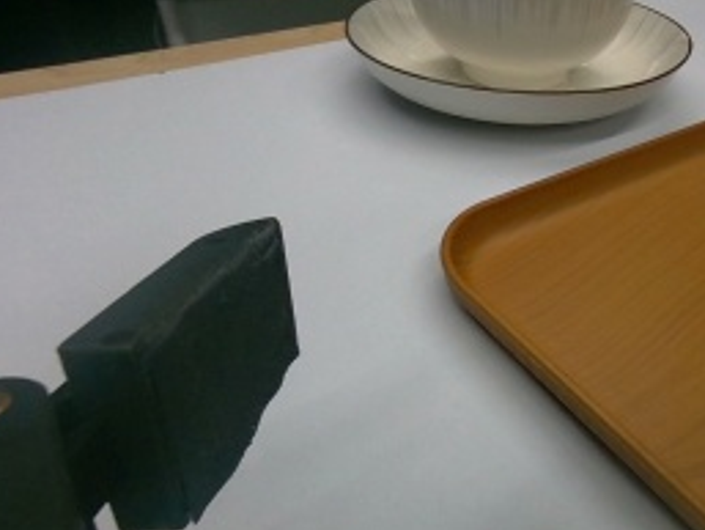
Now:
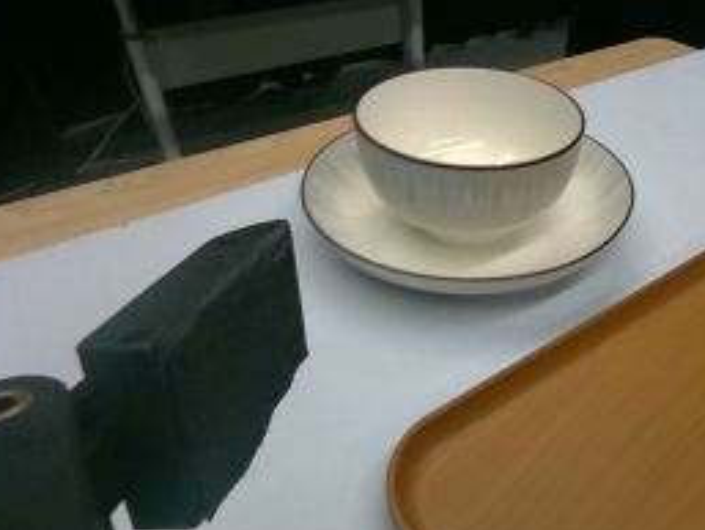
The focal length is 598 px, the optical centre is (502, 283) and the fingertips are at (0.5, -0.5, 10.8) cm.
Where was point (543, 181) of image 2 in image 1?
[602, 6]
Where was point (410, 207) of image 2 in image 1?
[463, 28]
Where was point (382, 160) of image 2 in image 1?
out of view
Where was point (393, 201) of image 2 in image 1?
[445, 30]
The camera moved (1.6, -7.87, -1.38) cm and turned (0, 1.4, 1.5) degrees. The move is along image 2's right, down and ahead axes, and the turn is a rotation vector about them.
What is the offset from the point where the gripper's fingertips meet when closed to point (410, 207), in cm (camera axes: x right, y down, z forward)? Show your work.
Same point in image 1: (463, 28)
Lens distortion: small
With the camera's turn undone = (463, 28) rotated by (0, -1.4, -1.5) degrees = (442, 29)
Disparity in y = 29 - 207 = -178 px
Pixels from centre = 29 - 283 = -254 px
Depth = (focal length * move down - pixels from centre * move ahead) / disparity = (598 * (-7.87) - (-254) * (-1.38)) / (-178) = (-4706.26 - 350.52) / (-178) = -5056.78 / (-178) = 28.4 cm
Right of the camera = (x - centre x) * depth / focal length = (410 - 502) * 28.4 / 598 = -4.4 cm
Down from the camera = (y - centre y) * depth / focal length = (207 - 283) * 28.4 / 598 = -3.6 cm
Offset = (right, down, depth) - fingertips = (-4.4, -3.6, 28.4) - (0.5, -0.5, 10.8) = (-4.9, -3.1, 17.6) cm
Between the fingers? no
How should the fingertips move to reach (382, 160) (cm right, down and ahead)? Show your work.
Same point in image 1: out of view, so can't triangulate
Depth by eye ≈ 27.3 cm
Right of the camera = (x - centre x) * depth / focal length = (382 - 502) * 27.3 / 598 = -5.5 cm
Down from the camera = (y - centre y) * depth / focal length = (160 - 283) * 27.3 / 598 = -5.6 cm
Offset = (right, down, depth) - fingertips = (-5.5, -5.6, 27.3) - (0.5, -0.5, 10.8) = (-6.0, -5.1, 16.5) cm
Between the fingers? no
